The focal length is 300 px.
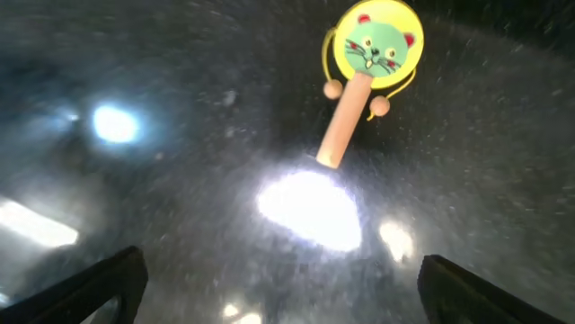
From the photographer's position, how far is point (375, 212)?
198 millimetres

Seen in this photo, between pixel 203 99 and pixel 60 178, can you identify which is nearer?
pixel 203 99

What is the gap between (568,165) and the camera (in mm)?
173

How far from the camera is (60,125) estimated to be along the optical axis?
233mm

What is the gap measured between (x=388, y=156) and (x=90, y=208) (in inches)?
9.40

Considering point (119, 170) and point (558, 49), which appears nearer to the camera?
point (558, 49)

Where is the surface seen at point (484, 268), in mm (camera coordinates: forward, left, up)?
(191, -130, -68)

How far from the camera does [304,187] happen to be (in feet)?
0.671

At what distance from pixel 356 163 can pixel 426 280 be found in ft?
0.352

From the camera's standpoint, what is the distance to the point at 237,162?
0.693 ft

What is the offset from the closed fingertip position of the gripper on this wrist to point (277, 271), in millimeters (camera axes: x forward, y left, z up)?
(121, 7, -49)

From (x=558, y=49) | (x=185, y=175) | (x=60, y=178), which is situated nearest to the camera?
(x=558, y=49)

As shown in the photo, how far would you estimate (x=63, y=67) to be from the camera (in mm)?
223

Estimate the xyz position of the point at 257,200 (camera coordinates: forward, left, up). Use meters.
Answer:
(0.213, 0.021, -0.026)

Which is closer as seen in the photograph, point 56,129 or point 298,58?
point 298,58

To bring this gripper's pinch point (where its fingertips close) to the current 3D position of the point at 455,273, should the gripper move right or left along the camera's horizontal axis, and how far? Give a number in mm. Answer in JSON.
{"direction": "right", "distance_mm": 48}

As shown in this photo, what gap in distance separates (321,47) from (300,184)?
3.58 inches

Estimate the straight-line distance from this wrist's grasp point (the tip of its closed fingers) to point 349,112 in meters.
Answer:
0.103

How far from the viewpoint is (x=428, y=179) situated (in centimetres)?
18.7

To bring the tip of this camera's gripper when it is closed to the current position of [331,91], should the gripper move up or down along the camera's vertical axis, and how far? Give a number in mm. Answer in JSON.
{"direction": "up", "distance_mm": 75}

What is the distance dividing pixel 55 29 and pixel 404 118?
26.0 cm

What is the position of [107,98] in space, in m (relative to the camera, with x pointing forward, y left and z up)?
(0.221, 0.135, 0.050)

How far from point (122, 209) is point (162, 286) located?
0.072 m

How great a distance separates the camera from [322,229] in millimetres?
208

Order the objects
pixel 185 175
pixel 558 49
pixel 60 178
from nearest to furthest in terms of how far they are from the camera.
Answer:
1. pixel 558 49
2. pixel 185 175
3. pixel 60 178

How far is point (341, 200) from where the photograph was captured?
0.201 meters

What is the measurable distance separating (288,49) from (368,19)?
2.03 inches
